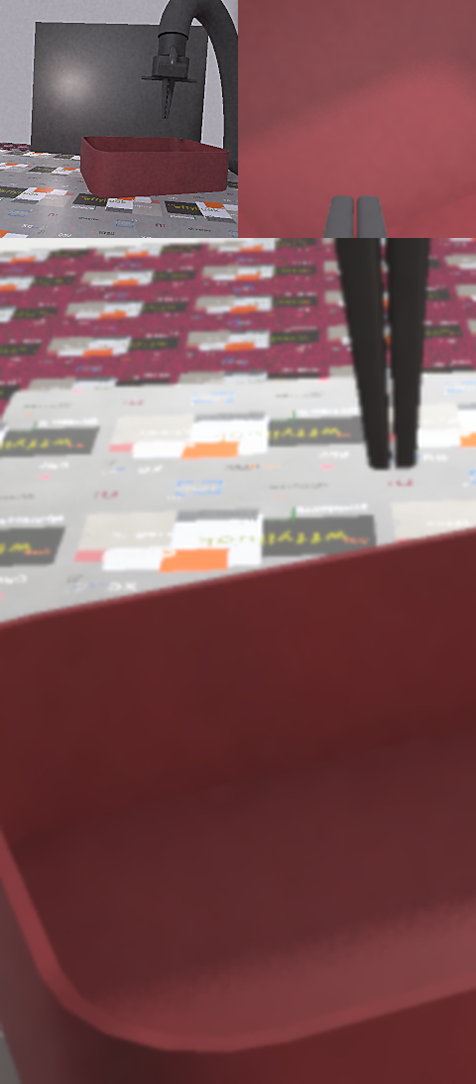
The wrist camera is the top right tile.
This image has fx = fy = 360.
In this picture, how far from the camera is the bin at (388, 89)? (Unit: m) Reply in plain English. The camera sees the bin at (388, 89) at a depth of 0.253 m.
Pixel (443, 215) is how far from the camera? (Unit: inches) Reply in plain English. The depth of pixel (443, 215) is 11.7 in.
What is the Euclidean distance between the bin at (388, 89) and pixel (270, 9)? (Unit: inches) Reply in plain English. The segment joining the bin at (388, 89) and pixel (270, 9) has a length of 3.8 in.
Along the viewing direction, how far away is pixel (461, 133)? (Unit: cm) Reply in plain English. Pixel (461, 133) is at a depth of 27.2 cm.
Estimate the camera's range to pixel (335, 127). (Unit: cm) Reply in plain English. From the viewpoint of this photo, pixel (335, 127) is 26.6 cm away.
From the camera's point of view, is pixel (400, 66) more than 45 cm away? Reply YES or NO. NO
